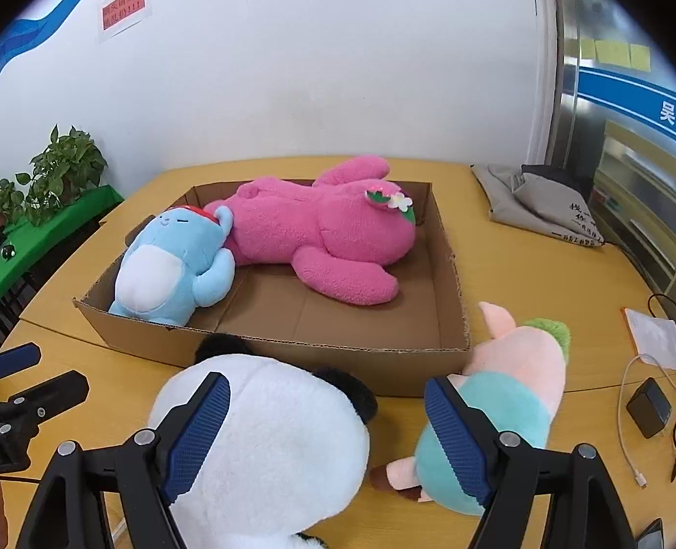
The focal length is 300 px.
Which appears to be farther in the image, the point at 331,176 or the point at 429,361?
the point at 331,176

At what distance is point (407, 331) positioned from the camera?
331 mm

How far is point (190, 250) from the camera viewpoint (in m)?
0.329

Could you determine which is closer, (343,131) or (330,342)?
(330,342)

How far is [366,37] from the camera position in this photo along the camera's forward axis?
0.653 m

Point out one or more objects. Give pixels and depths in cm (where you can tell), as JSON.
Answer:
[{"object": "pink plush", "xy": [319, 230], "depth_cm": 37.8}, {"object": "white panda plush", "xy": [275, 453], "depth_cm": 14.6}, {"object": "grey cloth bag", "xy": [538, 201], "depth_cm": 53.3}, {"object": "card", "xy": [654, 337]}, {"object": "shallow cardboard box", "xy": [325, 359], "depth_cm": 23.5}, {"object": "black charger", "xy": [650, 406]}]

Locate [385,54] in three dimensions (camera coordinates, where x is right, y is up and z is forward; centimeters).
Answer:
(14.2, 63.2, 68.1)

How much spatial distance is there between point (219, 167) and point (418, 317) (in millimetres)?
844

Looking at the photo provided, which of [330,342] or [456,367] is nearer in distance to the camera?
[456,367]

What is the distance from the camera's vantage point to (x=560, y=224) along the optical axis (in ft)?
1.685

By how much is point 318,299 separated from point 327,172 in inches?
8.47

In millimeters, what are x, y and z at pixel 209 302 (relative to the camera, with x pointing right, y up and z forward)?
(-152, -32, 332)

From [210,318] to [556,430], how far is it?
0.426m

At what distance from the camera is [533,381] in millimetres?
176

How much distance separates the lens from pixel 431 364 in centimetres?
23.0

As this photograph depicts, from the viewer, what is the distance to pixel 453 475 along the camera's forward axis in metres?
0.148

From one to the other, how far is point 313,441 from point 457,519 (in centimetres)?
15.6

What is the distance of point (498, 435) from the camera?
6.9 cm
